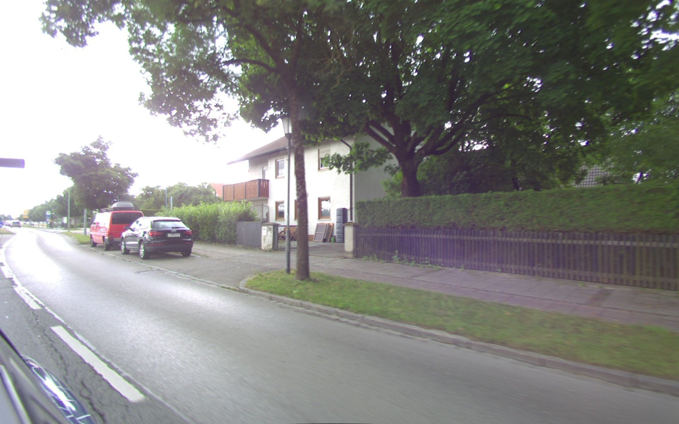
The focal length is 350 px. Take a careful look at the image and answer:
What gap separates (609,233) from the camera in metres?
7.29

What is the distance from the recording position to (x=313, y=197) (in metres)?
20.7

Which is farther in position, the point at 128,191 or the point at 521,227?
the point at 128,191

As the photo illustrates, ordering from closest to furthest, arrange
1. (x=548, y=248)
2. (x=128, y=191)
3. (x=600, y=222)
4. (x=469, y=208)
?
(x=600, y=222)
(x=548, y=248)
(x=469, y=208)
(x=128, y=191)

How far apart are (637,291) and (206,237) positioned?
18.9 m

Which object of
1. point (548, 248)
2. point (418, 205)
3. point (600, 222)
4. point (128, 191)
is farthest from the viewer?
point (128, 191)

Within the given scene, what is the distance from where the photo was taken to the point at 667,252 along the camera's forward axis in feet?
21.7

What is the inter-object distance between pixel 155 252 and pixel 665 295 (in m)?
14.2

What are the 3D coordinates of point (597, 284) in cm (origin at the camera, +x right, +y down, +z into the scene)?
(540, 146, 723)

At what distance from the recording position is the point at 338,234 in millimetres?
18435

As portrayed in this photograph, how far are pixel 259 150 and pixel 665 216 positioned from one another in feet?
80.6

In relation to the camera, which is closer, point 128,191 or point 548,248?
point 548,248

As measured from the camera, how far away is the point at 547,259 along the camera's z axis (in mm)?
8018

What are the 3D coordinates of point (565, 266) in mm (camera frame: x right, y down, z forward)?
(5051, 1181, 7705)

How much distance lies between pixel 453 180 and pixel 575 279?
6.41 metres

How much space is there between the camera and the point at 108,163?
23.1m

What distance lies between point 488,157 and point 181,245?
12081 mm

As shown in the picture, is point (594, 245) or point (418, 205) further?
point (418, 205)

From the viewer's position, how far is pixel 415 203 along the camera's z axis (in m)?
10.5

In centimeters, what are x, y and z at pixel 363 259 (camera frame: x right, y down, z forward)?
(97, 160, 1183)

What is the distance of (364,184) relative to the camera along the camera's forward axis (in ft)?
61.5

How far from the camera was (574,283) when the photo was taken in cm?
748

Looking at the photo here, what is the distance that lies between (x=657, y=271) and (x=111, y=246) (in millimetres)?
19830
